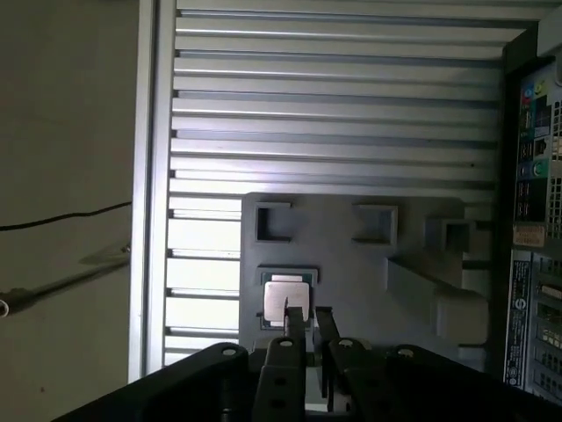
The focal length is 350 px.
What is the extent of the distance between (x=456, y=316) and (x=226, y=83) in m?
0.283

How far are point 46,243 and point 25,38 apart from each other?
27.86 inches

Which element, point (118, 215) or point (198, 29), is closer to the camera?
point (198, 29)

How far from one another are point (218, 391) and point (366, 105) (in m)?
0.305

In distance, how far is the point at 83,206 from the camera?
3.903ft

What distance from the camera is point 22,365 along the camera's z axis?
3.982 ft

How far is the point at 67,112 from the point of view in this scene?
1.183m

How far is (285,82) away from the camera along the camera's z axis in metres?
0.341

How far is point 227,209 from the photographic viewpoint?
0.346 meters

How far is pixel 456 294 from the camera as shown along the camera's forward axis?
207 millimetres

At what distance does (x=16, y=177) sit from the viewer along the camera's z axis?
1.185 meters

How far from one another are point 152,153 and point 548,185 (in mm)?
359

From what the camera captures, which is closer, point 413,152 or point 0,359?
point 413,152

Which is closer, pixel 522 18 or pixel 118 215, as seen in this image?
pixel 522 18

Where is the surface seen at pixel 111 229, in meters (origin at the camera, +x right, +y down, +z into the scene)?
(-0.587, 0.047, 1.187)

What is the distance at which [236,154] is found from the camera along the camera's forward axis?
0.345 m

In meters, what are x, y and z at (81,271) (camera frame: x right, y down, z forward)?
(-0.696, 0.193, 1.194)
